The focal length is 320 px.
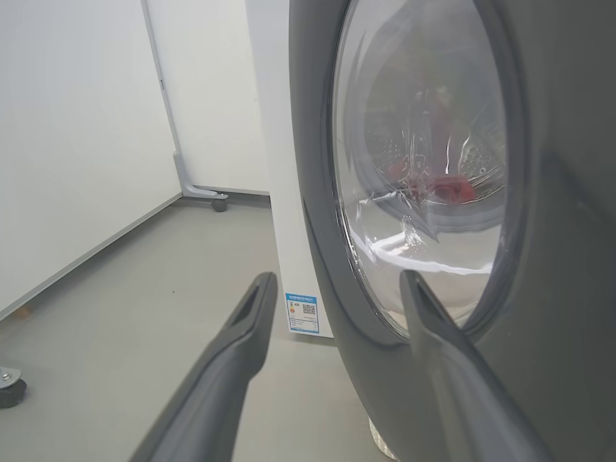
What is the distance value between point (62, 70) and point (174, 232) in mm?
548

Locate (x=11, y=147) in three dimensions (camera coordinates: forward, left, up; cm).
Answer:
(70.7, 65.5, 18.4)

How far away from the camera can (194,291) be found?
832mm

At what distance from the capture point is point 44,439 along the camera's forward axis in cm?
51.8

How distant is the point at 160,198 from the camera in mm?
1171

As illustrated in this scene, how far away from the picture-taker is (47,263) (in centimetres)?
82.7

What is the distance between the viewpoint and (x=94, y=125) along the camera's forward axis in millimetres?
887

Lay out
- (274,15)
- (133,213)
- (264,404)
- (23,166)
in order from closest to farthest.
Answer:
(274,15)
(264,404)
(23,166)
(133,213)

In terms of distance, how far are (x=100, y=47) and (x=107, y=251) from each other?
596mm

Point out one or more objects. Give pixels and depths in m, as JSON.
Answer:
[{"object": "blue label", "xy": [302, 314], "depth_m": 0.617}]

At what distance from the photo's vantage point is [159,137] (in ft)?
3.68

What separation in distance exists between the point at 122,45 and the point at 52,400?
921 millimetres

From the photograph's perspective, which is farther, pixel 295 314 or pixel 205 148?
pixel 205 148

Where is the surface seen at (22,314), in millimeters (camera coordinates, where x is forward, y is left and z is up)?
(798, 704, -205)

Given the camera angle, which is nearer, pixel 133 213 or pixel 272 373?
pixel 272 373

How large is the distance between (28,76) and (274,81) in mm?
674

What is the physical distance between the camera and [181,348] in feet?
2.20

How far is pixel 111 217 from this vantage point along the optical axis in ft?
3.26
